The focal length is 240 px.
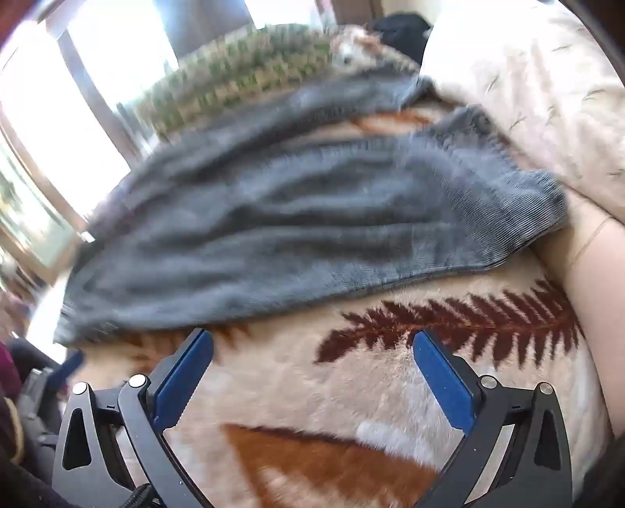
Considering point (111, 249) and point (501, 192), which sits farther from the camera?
point (111, 249)

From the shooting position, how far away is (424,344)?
0.095 meters

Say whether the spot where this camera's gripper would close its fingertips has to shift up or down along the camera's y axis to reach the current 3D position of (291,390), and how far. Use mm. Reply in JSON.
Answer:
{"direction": "down", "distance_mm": 45}

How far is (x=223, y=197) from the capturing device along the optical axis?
0.228 meters

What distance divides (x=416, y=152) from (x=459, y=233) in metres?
0.089

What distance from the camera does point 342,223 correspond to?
0.585 ft

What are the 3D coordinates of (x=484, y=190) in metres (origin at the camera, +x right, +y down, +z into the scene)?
(0.133, -0.053, 0.142)

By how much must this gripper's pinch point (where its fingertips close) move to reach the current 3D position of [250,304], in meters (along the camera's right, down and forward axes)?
(-0.042, -0.006, 0.031)

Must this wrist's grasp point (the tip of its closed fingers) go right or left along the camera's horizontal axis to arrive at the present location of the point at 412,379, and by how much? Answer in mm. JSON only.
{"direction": "right", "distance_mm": 59}

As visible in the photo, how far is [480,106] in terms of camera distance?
6.53 inches

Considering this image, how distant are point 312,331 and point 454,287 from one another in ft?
0.332

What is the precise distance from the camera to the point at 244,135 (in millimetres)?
253

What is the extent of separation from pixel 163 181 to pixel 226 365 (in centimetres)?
23.9

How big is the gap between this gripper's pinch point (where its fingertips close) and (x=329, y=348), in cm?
2.5

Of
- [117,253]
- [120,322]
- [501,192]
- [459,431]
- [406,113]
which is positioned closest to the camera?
[459,431]

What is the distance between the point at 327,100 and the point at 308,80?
22.5cm

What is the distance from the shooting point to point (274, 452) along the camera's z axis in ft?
0.368

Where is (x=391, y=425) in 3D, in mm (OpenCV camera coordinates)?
(47, 95, 109)

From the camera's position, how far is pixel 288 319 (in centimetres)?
16.0

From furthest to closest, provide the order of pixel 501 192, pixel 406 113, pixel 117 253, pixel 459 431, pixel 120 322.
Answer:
pixel 406 113 > pixel 117 253 > pixel 120 322 > pixel 501 192 > pixel 459 431

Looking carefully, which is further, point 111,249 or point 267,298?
point 111,249

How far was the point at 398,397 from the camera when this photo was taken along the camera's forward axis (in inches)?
4.59

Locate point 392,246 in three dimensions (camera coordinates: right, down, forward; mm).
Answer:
(57, -10, 161)

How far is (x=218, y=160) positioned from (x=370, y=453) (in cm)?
31.1

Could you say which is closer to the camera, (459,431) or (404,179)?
(459,431)

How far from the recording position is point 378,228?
170 mm

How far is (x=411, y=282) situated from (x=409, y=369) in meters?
0.057
